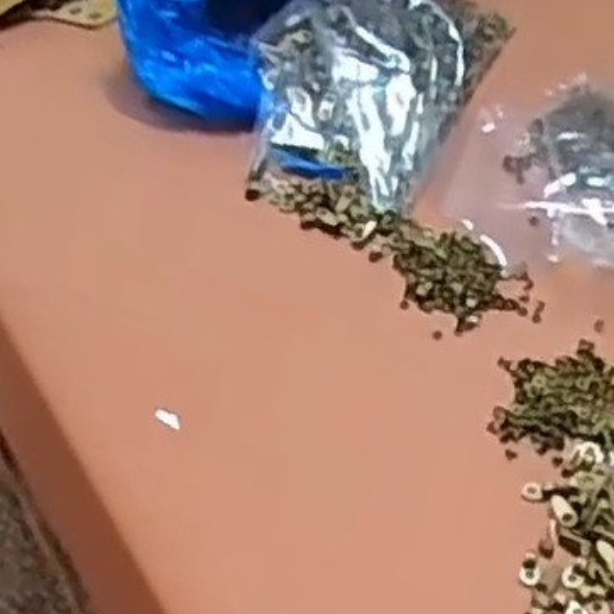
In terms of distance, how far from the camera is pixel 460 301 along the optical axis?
2.112ft

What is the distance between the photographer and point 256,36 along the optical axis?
0.823 m

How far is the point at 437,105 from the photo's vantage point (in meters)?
0.755

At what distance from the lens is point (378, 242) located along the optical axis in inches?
26.74

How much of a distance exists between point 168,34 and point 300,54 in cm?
9.1

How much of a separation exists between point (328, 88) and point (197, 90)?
0.088m

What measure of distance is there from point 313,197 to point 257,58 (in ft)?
0.455

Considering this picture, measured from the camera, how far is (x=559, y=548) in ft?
1.721

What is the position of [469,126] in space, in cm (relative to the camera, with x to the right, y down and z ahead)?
(10.4, -11.5, 75.4)

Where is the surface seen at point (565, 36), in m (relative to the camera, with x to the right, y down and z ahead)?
(0.179, -0.185, 0.820)

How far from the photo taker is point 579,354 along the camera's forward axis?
2.017 feet

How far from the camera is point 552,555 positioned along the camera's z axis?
20.62 inches

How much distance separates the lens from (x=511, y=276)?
2.156 feet

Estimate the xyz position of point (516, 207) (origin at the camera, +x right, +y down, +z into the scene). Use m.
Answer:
(0.125, -0.058, 0.695)

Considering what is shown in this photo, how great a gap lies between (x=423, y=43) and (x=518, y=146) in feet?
0.315

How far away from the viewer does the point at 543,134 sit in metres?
0.747
